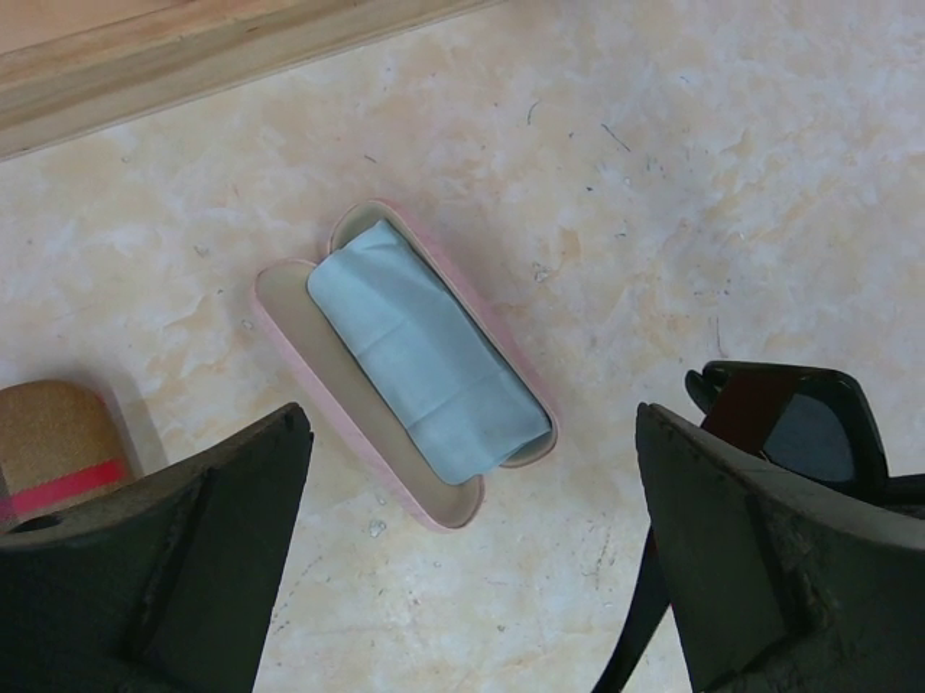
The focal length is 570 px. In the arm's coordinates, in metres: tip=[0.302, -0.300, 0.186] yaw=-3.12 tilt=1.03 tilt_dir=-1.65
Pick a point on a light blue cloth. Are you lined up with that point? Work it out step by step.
Light blue cloth: pixel (467, 410)
Where the gripper would land if lowered vertically: (426, 426)
Offset right in the image ≈ 0.022 m
Offset up in the image ≈ 0.009 m
Image right, in the arm's axes = (cos(yaw), sin(yaw)) = (cos(-3.12), sin(-3.12)) = (-1.000, -0.022)
Image up, in the arm's axes = (-sin(yaw), cos(yaw)) = (0.022, -1.000)
Move = offset right × image right + offset up × image up = 0.022 × (-1.000, -0.022) + 0.009 × (0.022, -1.000) = (-0.022, -0.009) m
Goal = tip + move = (0.302, -0.300) + (-0.022, -0.009) = (0.280, -0.309) m
Distance to move = √((-0.022)² + (-0.009)²) = 0.024 m
Lined up (within 0.02 m)? 0.024 ≥ 0.02, so no
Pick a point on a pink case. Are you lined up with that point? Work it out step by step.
Pink case: pixel (312, 350)
Where the gripper would land if lowered vertically: (426, 426)
Offset right in the image ≈ -0.057 m
Offset up in the image ≈ 0.036 m
Image right, in the arm's axes = (cos(yaw), sin(yaw)) = (cos(-3.12), sin(-3.12)) = (-1.000, -0.022)
Image up, in the arm's axes = (-sin(yaw), cos(yaw)) = (0.022, -1.000)
Move = offset right × image right + offset up × image up = -0.057 × (-1.000, -0.022) + 0.036 × (0.022, -1.000) = (0.058, -0.035) m
Goal = tip + move = (0.302, -0.300) + (0.058, -0.035) = (0.360, -0.335) m
Distance to move = √(0.058² + (-0.035)²) = 0.068 m
Lined up (within 0.02 m)? 0.068 ≥ 0.02, so no
